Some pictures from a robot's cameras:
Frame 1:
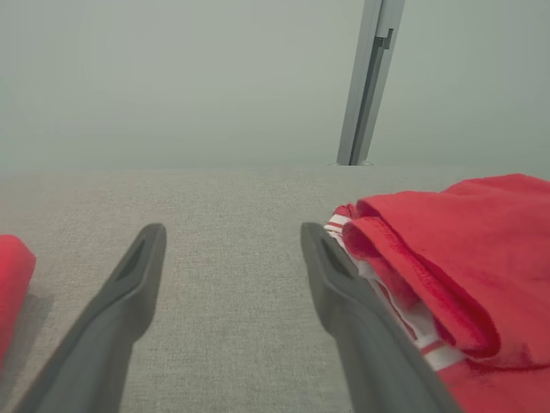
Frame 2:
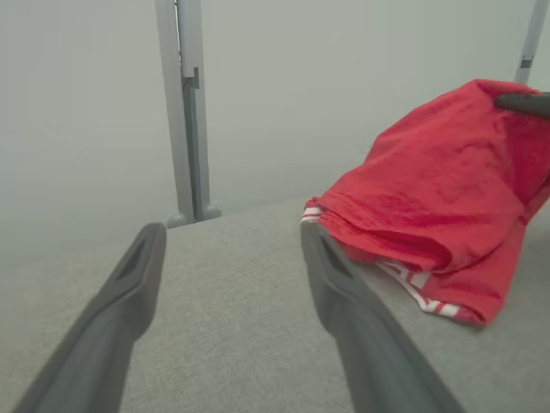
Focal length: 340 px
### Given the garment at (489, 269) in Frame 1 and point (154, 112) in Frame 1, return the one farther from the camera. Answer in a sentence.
It's point (154, 112) in Frame 1.

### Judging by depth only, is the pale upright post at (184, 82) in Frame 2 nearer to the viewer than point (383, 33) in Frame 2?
yes

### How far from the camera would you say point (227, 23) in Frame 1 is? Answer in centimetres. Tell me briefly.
About 56.8 centimeters.

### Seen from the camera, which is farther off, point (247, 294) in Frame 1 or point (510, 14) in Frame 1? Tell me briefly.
Probably point (510, 14) in Frame 1.

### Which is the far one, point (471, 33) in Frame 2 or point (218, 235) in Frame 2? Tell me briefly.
Farther: point (471, 33) in Frame 2

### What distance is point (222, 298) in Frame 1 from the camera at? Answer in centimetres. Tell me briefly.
Roughly 22.2 centimeters from the viewpoint.

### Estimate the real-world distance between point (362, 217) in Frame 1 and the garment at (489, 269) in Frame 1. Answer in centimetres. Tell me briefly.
Looks like 8.2 centimeters.

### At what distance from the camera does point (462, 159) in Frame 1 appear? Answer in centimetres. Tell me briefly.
76.5 centimeters, roughly.

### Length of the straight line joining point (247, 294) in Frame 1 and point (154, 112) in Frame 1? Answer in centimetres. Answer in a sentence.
I get 50.4 centimeters.

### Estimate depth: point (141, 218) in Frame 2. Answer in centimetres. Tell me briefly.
58.6 centimeters from the camera.

